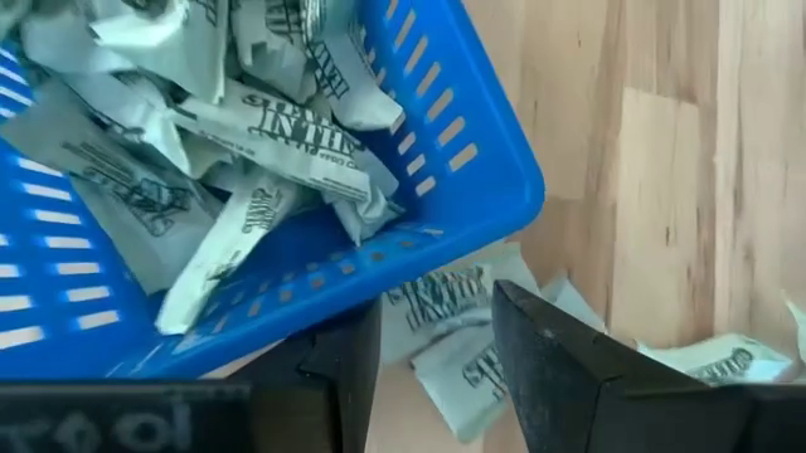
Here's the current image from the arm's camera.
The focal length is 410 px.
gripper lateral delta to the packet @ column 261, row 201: left 49 mm
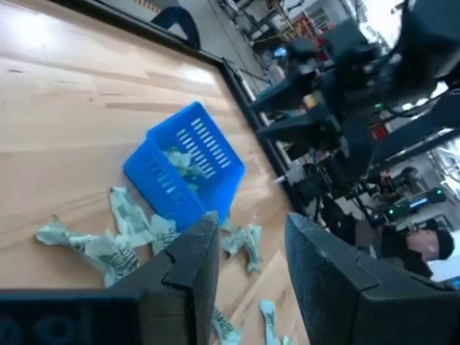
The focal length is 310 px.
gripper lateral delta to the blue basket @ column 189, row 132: left 64 mm
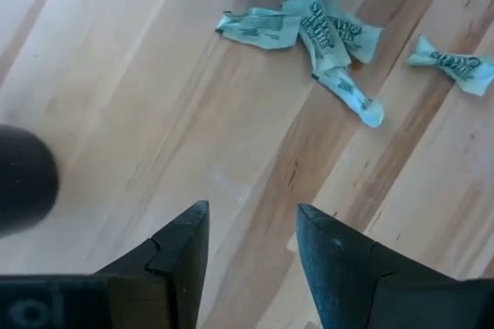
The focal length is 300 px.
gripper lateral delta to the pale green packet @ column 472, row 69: right 161 mm
